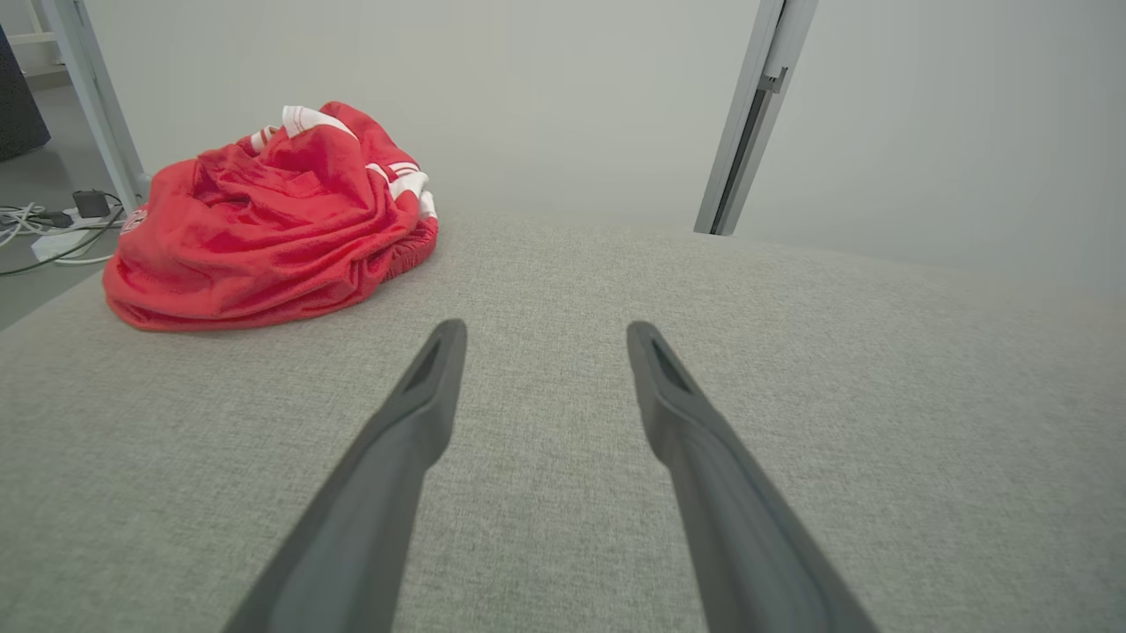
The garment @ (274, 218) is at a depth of 0.257 meters.
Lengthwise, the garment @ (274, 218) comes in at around 0.237 meters.
